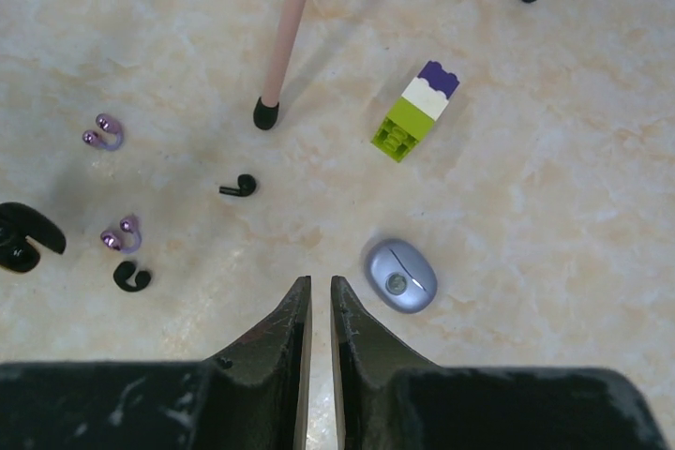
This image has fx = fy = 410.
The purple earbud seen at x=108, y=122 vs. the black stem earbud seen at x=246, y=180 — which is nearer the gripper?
the black stem earbud

